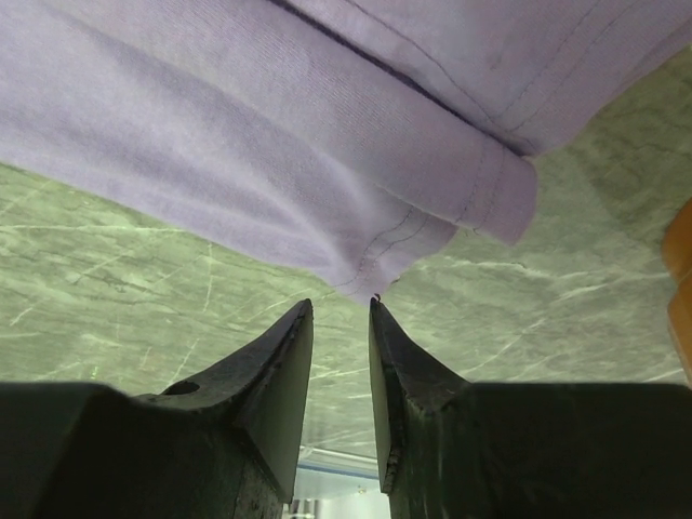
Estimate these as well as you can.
[request] Does this frame include the shirt? (yes/no)
[reply] yes
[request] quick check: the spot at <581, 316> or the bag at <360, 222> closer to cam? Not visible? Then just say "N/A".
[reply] N/A
